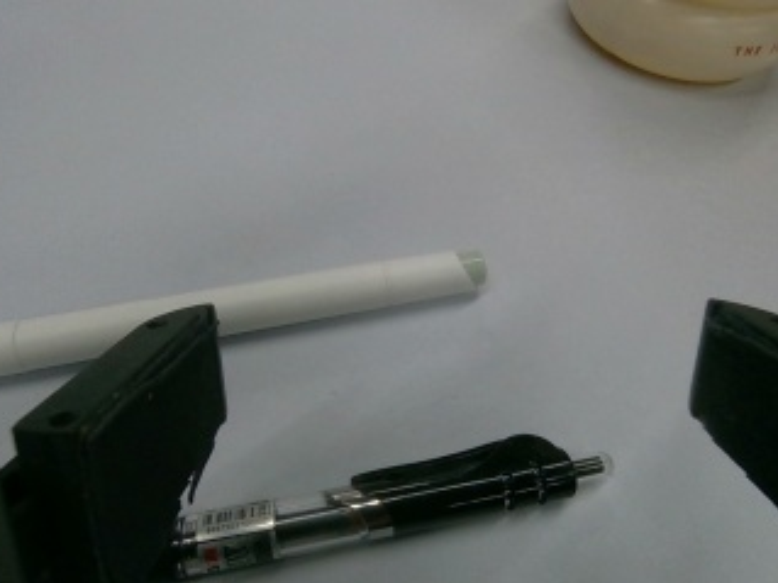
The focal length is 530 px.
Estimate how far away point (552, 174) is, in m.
0.189
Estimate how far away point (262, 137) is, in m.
0.186
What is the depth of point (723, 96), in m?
0.225
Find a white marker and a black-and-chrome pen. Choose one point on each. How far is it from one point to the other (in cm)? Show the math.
White marker: pixel (15, 347), depth: about 12.5 cm
Black-and-chrome pen: pixel (403, 498), depth: about 11.5 cm
Gap across the image: about 9.7 cm
Depth gap = 12.5 - 11.5 = 1.0 cm
Distance = sqrt(gap across the image^2 + depth gap^2) = sqrt(9.7^2 + 1.0^2) = 9.8 cm
